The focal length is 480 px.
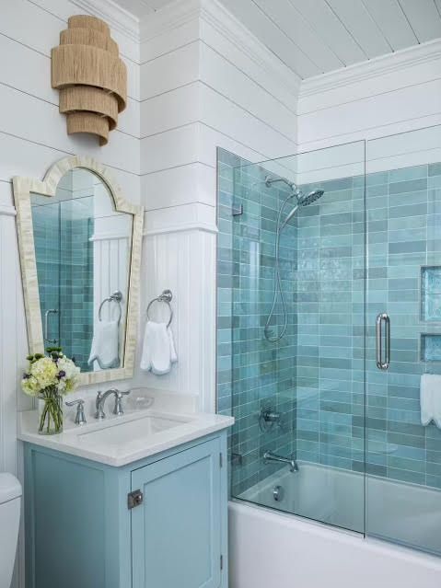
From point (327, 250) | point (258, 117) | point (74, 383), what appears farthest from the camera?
point (258, 117)

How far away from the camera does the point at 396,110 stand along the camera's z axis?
9.10 feet

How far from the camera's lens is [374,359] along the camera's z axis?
6.77 feet

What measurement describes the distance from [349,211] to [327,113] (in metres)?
1.14

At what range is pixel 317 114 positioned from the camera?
10.0 ft

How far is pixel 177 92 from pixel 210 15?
0.39m

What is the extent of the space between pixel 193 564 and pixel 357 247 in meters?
1.49

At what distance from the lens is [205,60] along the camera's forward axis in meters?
2.31

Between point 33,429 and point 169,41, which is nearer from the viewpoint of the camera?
point 33,429

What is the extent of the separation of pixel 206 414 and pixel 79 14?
6.27 feet

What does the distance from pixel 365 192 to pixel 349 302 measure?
0.49 m

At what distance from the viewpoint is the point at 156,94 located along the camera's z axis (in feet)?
7.97

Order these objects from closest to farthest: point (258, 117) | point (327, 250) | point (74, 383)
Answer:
1. point (74, 383)
2. point (327, 250)
3. point (258, 117)

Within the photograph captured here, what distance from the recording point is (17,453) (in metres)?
1.91

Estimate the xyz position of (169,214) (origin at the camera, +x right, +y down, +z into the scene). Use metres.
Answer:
(-0.25, -0.39, 2.36)

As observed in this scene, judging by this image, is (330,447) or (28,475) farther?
(330,447)

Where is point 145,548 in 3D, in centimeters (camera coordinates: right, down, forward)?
(-26, 90, 168)

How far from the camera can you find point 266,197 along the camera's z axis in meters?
2.43

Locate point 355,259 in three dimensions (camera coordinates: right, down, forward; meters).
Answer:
(0.60, -0.16, 2.14)

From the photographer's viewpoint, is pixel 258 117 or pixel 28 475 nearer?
pixel 28 475

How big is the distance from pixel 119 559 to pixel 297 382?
45.5 inches

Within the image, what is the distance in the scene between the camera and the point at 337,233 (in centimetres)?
221

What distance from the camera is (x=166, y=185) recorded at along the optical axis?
2.38 meters
